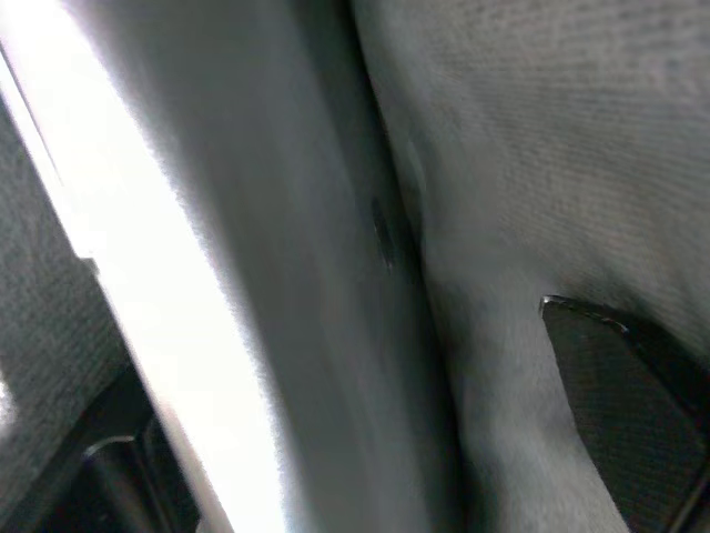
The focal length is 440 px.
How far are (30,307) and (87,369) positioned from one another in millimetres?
13

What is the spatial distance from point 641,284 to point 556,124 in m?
0.032

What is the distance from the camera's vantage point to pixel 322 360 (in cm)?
7.3

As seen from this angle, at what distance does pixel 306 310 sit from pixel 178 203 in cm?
2.6

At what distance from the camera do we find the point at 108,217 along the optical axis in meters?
0.060

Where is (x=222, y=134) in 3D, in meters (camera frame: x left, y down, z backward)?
(0.020, -0.019, -0.065)

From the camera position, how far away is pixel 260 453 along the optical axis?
0.216 feet

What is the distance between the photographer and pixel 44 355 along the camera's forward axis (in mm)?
69

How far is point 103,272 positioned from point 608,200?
0.079 m

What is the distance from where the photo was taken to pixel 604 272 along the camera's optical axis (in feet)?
0.267

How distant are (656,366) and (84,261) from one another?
3.35 inches

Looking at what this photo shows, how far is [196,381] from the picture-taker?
6.4 centimetres

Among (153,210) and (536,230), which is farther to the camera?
(536,230)

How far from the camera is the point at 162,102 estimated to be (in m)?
0.061

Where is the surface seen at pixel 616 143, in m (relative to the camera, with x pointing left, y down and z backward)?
(-0.038, -0.017, -0.063)

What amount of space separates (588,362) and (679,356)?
16mm

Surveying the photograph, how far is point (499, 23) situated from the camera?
65mm

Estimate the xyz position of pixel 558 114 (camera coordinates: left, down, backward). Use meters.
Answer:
(-0.032, -0.023, -0.067)

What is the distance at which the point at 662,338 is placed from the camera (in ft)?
0.227

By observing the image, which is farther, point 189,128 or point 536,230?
point 536,230
